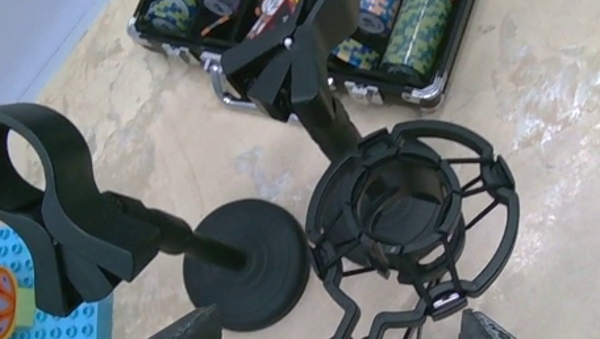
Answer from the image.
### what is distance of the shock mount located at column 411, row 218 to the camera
Roughly 10.1 in from the viewpoint.

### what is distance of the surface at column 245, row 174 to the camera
Roughly 19.9 in from the viewpoint.

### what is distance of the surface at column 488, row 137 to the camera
Roughly 17.2 in from the viewpoint.

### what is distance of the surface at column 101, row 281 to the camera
Roughly 10.6 in from the viewpoint.

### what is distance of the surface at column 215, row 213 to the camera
Roughly 19.2 in from the viewpoint.

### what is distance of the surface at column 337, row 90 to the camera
Roughly 18.8 in from the viewpoint.

